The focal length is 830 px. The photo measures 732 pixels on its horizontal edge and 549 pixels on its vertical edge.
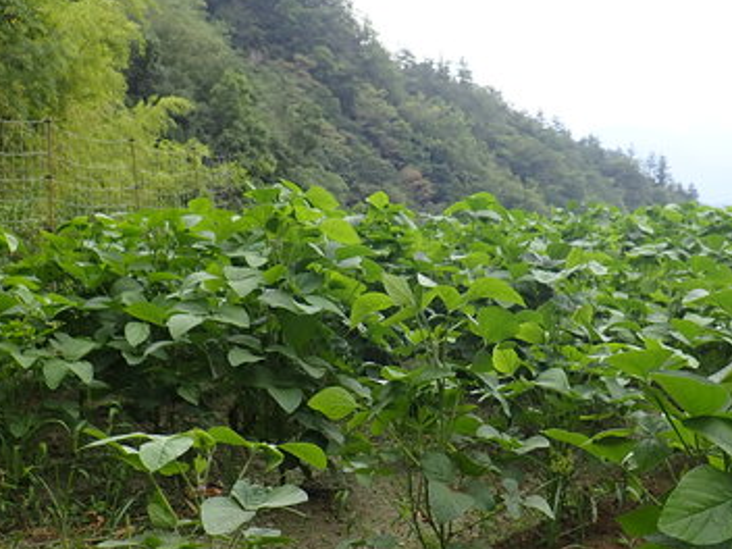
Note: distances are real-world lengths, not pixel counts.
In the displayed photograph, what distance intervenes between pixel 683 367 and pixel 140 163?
11983 millimetres

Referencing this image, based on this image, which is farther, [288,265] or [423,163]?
[423,163]

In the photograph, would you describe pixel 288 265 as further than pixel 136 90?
No

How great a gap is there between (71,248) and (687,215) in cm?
449

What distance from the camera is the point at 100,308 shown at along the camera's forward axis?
2.34 m

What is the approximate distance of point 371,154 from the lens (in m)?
34.2

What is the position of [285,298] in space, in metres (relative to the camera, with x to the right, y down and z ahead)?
(-0.18, 0.06, 1.97)

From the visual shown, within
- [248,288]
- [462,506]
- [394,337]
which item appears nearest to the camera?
[462,506]

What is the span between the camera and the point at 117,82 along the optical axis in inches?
535

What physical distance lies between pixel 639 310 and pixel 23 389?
1.78 m

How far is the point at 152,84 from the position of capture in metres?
28.5

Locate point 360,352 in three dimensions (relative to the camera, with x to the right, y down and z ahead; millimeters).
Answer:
(-13, 256, 2754)

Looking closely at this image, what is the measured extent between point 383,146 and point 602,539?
111 feet

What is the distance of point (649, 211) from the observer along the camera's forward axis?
5820mm

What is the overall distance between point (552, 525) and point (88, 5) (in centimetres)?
1199

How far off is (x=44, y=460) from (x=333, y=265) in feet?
3.39

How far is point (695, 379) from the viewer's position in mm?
980

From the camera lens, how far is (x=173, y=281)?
2.29 metres

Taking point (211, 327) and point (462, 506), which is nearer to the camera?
point (462, 506)

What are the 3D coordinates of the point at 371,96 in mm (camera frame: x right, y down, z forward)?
(317, -8853, 41751)

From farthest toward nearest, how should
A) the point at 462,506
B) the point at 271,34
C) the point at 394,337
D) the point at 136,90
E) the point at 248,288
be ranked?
the point at 271,34
the point at 136,90
the point at 394,337
the point at 248,288
the point at 462,506

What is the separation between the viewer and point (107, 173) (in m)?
10.5

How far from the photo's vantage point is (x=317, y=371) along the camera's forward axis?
2.06m
